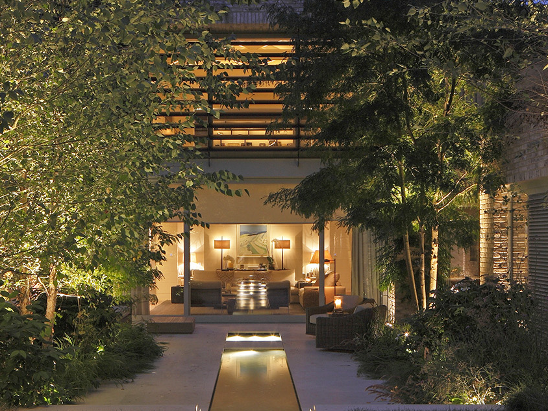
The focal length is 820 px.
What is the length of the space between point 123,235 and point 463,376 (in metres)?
3.63

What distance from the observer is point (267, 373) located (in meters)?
10.8

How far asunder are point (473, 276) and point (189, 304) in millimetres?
6515

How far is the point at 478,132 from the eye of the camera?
37.5ft

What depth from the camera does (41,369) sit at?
7.88 m

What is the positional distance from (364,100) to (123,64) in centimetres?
510

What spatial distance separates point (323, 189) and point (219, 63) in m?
4.94

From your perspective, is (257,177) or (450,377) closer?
(450,377)

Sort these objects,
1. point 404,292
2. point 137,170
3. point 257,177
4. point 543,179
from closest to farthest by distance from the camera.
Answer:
point 137,170, point 543,179, point 404,292, point 257,177

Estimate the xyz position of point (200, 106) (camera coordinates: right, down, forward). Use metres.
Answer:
(-0.65, -0.87, 7.20)

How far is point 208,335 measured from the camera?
602 inches

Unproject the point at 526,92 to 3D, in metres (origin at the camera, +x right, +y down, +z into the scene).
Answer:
(2.88, -1.29, 9.42)

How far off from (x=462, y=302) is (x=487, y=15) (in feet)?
11.5

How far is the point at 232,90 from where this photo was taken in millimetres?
7351

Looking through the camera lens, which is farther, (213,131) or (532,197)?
(213,131)

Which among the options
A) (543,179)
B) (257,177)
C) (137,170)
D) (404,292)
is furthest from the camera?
(257,177)

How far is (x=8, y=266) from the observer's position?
671cm

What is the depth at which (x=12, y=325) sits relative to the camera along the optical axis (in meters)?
7.65

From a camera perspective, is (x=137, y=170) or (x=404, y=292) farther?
(x=404, y=292)

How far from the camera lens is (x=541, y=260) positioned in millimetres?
10996

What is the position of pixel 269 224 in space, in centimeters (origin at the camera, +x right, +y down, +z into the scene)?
(-11, 49, 2094)

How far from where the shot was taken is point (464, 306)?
915 cm

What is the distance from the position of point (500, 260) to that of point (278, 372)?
3990mm
